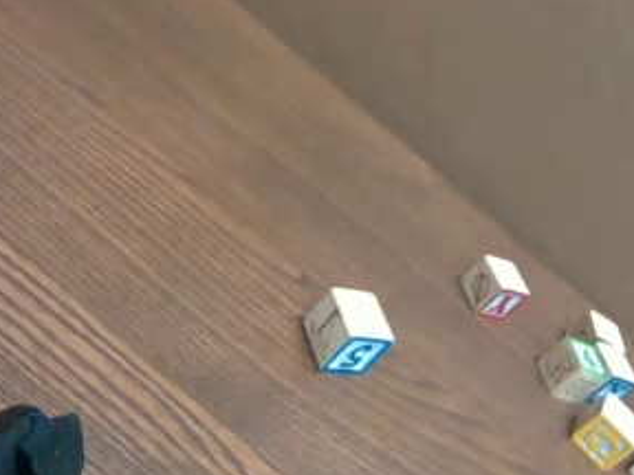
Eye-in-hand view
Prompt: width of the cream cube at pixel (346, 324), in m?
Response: Something like 0.041 metres.

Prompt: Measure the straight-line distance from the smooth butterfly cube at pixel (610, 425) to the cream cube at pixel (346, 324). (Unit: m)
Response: About 0.201 metres.

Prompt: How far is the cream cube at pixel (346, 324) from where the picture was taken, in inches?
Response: The cream cube at pixel (346, 324) sits about 13.6 inches away.

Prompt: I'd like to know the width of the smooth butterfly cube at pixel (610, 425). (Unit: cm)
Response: 3.6 centimetres

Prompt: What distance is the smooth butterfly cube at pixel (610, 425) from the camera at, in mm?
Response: I'd estimate 444 millimetres.

